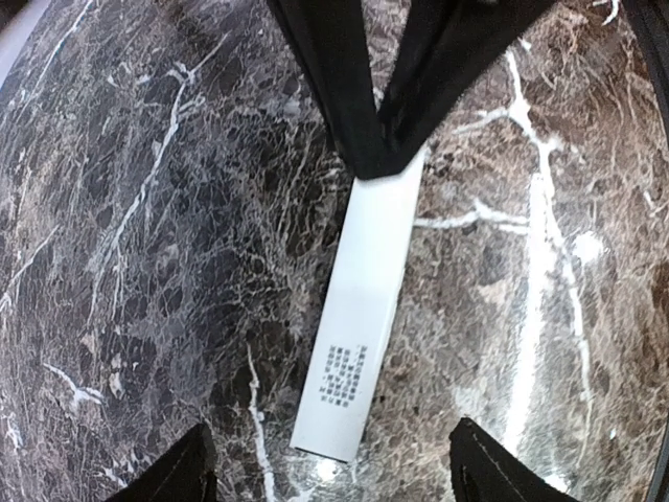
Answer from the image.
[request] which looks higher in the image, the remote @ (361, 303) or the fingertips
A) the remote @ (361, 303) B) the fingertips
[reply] A
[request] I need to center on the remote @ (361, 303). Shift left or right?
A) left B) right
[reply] B
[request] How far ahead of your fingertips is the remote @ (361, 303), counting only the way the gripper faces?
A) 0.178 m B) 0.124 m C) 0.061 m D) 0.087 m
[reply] C
